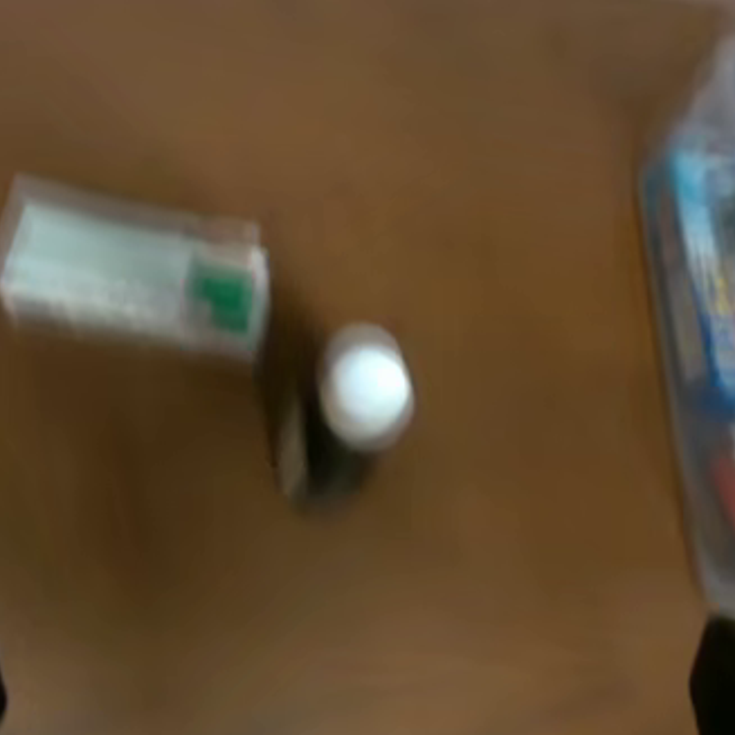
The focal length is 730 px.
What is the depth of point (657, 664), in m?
0.365
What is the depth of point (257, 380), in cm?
37.6
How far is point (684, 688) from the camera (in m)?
0.363
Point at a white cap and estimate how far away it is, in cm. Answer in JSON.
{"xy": [365, 392], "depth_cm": 26.5}
